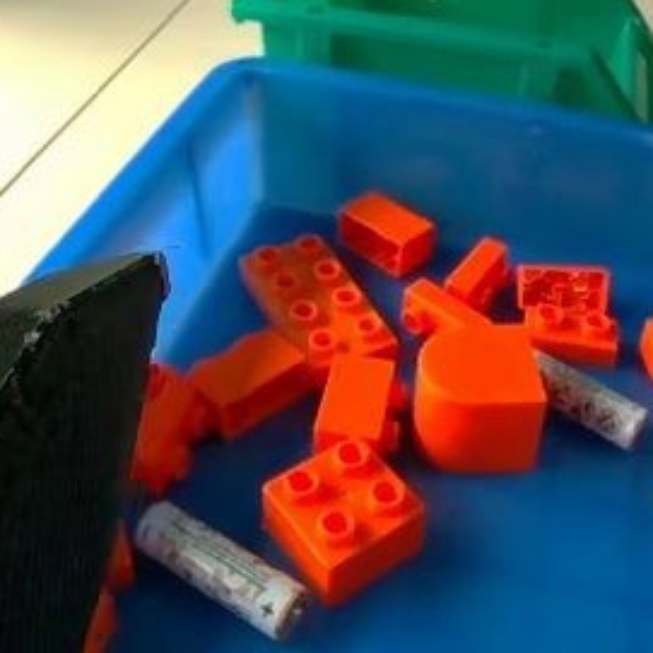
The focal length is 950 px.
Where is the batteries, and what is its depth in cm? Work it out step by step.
Location: (220, 569)
Opposite edges: (203, 592), (236, 542)
Size in the image = sqrt((236 - 203)**2 + (592 - 542)**2) = 60 px
True size ~ 1.3 cm
Distance from the camera = focal length * true size / size in the image = 950 * 1.3 / 60 = 20.6 cm
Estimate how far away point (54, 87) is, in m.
0.453
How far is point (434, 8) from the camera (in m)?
0.453
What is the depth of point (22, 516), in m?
0.066
